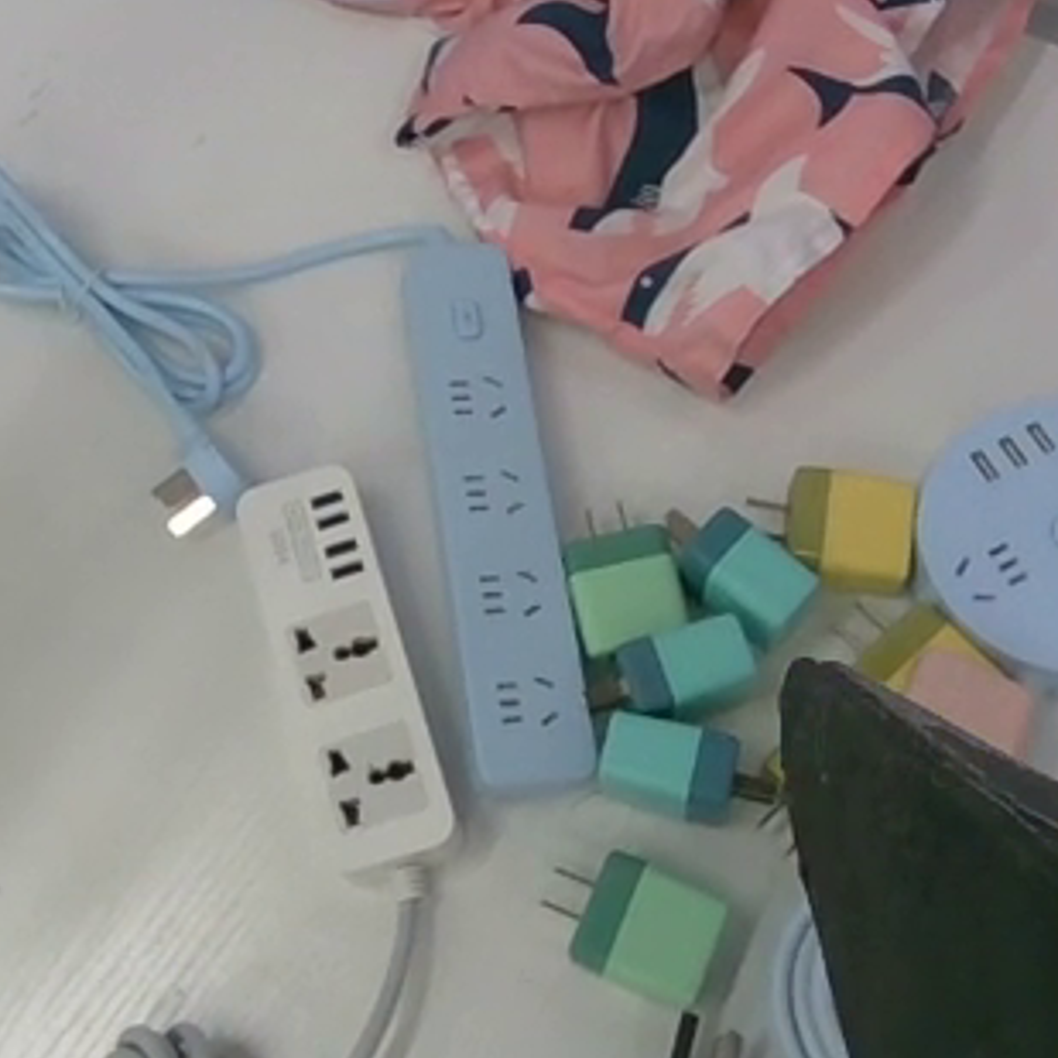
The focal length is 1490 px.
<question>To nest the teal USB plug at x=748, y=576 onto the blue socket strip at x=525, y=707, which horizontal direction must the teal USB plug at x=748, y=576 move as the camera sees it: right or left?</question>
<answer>left</answer>
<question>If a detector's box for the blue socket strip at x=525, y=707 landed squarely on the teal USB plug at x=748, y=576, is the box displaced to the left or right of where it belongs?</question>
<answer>right</answer>
